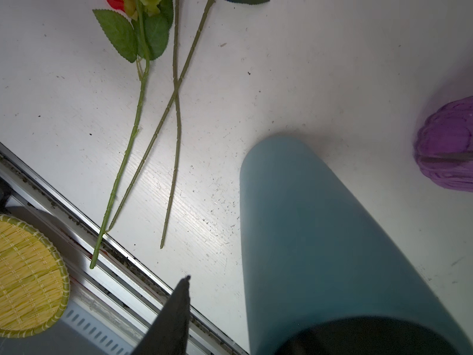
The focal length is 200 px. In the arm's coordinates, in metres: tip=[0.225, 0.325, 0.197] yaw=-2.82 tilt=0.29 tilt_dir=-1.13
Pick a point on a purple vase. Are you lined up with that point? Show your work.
Purple vase: pixel (465, 136)
Going straight down, the gripper lands at: (231, 186)
Gap right in the image: about 0.252 m
Gap up in the image: about 0.065 m
Image right, in the arm's axes = (cos(yaw), sin(yaw)) = (cos(-2.82), sin(-2.82)) = (-0.949, -0.316)
Image up, in the arm's axes = (-sin(yaw), cos(yaw)) = (0.316, -0.949)
Move = gap right * image right + gap up * image up = 0.252 * (-0.949, -0.316) + 0.065 * (0.316, -0.949) = (-0.219, -0.141) m
Target = tip + move = (0.225, 0.325) + (-0.219, -0.141) = (0.006, 0.184) m
Length of the move = sqrt((-0.219)^2 + (-0.141)^2) = 0.260 m
Lined up (within 0.02 m)? 0.260 >= 0.02, so no
